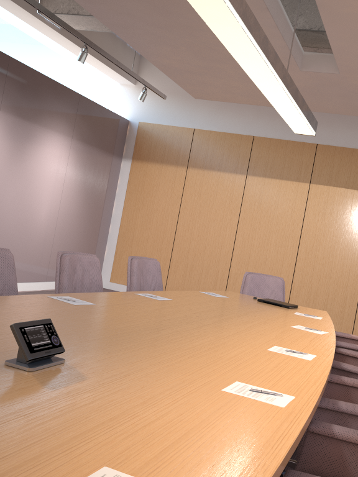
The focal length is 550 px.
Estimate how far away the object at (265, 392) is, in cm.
199.6
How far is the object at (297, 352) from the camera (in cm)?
288.9
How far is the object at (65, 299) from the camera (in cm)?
325.0
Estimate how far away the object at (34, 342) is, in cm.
185.5
